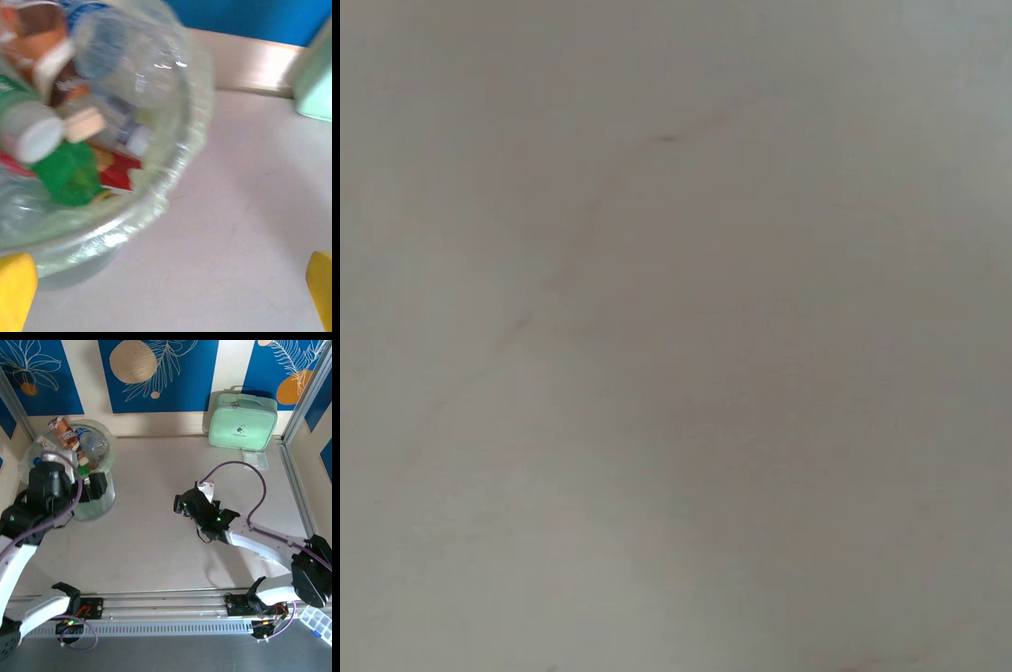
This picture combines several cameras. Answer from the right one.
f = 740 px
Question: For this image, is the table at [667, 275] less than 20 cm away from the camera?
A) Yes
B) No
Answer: B)

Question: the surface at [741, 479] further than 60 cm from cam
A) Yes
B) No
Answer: B)

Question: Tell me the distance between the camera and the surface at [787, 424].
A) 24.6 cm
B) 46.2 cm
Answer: A)

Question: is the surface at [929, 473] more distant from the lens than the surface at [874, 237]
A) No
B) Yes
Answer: A)

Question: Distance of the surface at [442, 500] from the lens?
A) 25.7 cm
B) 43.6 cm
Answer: A)

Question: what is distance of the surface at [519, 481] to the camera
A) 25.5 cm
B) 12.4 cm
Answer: A)

